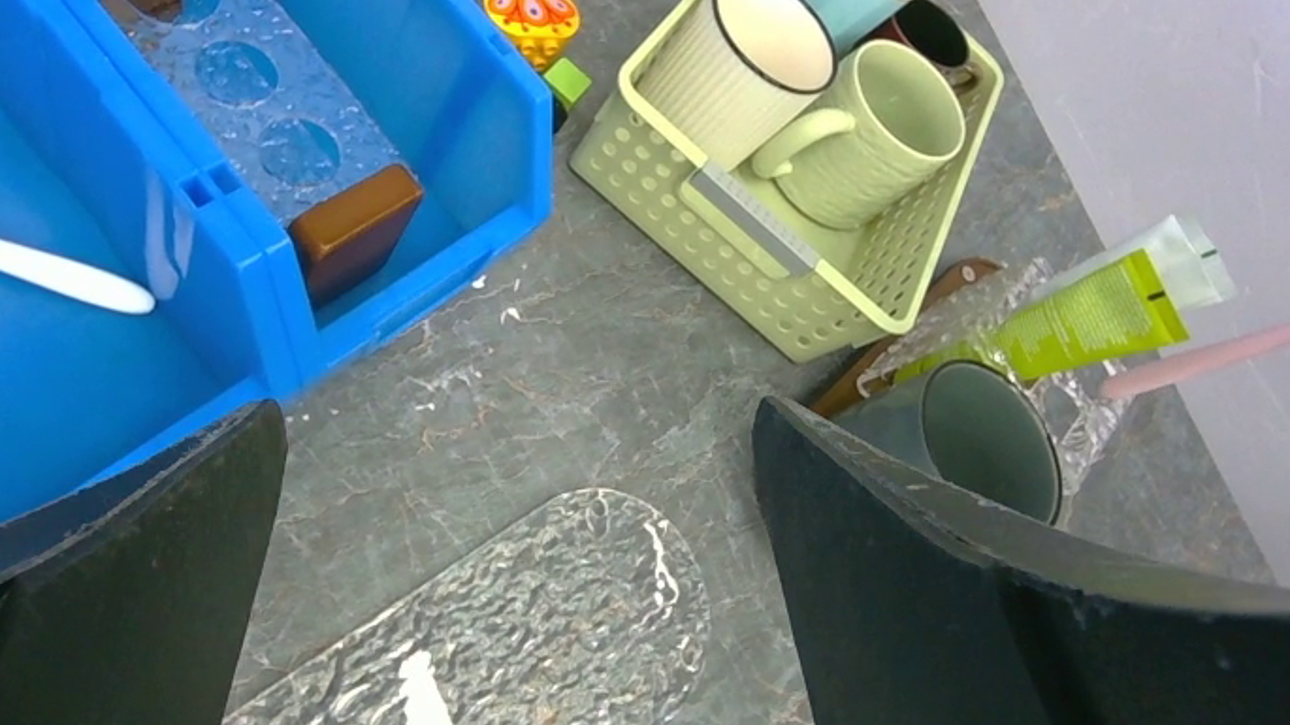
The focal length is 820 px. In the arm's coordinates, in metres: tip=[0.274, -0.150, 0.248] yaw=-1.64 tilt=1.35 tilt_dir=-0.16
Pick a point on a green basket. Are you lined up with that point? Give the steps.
Green basket: pixel (829, 292)
Where the gripper would land, going straight down: (306, 588)
Error right in the image ≈ 0.249 m
Error up in the image ≈ 0.158 m
Image right, in the arm's axes = (cos(yaw), sin(yaw)) = (cos(-1.64), sin(-1.64)) = (-0.069, -0.998)
Image up, in the arm's axes = (-sin(yaw), cos(yaw)) = (0.998, -0.069)
Move = error right × image right + error up × image up = 0.249 × (-0.069, -0.998) + 0.158 × (0.998, -0.069) = (0.141, -0.259) m
Target = tip + move = (0.274, -0.150) + (0.141, -0.259) = (0.415, -0.409) m
Distance to move = √(0.141² + (-0.259)²) = 0.295 m
Lined up (within 0.02 m)? 0.295 ≥ 0.02, so no
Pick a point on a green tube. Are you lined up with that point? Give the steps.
Green tube: pixel (1106, 317)
Where the gripper would land, going straight down: (306, 588)
Error right in the image ≈ 0.337 m
Error up in the image ≈ 0.122 m
Image right, in the arm's axes = (cos(yaw), sin(yaw)) = (cos(-1.64), sin(-1.64)) = (-0.069, -0.998)
Image up, in the arm's axes = (-sin(yaw), cos(yaw)) = (0.998, -0.069)
Move = error right × image right + error up × image up = 0.337 × (-0.069, -0.998) + 0.122 × (0.998, -0.069) = (0.099, -0.345) m
Target = tip + move = (0.274, -0.150) + (0.099, -0.345) = (0.373, -0.495) m
Distance to move = √(0.099² + (-0.345)²) = 0.359 m
Lined up (within 0.02 m)? 0.359 ≥ 0.02, so no
